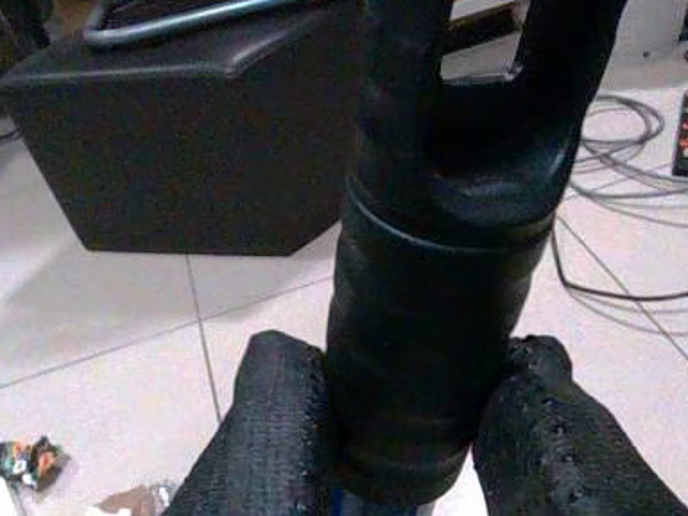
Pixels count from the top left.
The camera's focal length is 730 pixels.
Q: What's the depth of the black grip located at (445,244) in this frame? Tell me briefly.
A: About 72mm from the camera.
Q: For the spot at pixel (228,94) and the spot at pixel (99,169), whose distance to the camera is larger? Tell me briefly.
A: The spot at pixel (99,169) is further away.
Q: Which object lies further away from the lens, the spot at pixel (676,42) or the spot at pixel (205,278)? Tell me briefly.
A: Farther: the spot at pixel (676,42)
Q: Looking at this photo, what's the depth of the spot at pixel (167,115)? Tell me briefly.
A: It's 953mm away.
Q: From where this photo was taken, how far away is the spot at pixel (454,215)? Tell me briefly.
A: About 71mm from the camera.
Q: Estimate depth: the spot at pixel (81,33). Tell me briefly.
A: I'd estimate 1053mm.
